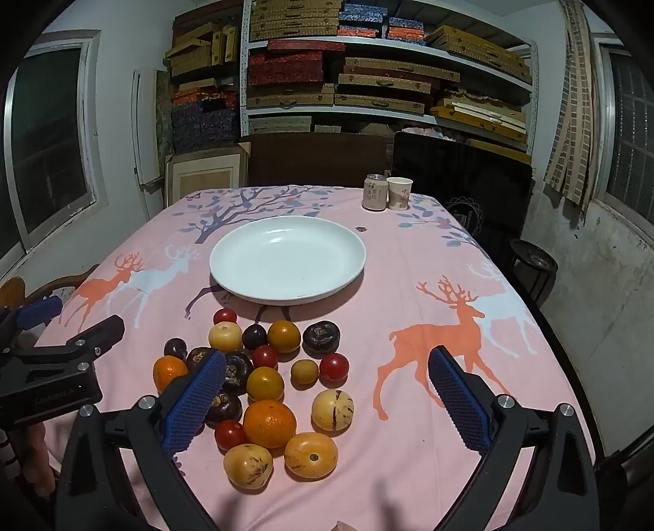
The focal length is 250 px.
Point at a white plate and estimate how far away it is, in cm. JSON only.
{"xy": [285, 260], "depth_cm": 42.8}
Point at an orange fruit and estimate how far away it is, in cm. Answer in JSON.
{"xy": [269, 421], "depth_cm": 17.8}
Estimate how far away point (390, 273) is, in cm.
42.0
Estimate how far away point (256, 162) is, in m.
1.41
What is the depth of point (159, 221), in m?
0.57
